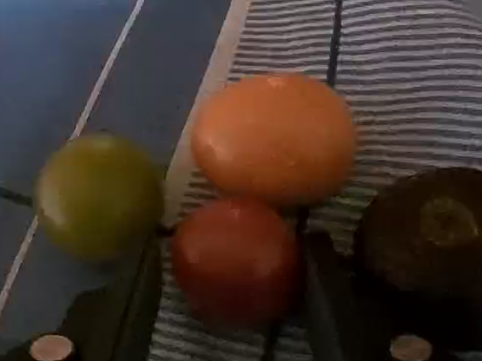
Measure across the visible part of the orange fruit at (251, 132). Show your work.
True span: about 3.9 cm
Endpoints: (194, 120), (354, 156)
Span in pixels = sqrt((354 - 194)^2 + (156 - 120)^2) = 164 px
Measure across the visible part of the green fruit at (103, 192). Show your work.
True span: about 3.3 cm
Endpoints: (51, 241), (148, 151)
Span in pixels = sqrt((148 - 51)^2 + (241 - 151)^2) = 132 px
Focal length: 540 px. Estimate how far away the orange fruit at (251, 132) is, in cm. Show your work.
Depth = focal length * true span / span in pixels = 540 * 3.9 / 164 = 12.8 cm
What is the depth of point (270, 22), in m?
0.171
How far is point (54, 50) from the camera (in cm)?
18.8
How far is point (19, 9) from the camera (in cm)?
20.5
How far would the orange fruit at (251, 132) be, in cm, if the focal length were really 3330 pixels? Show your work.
Depth = focal length * true span / span in pixels = 3330 * 3.9 / 164 = 79.2 cm
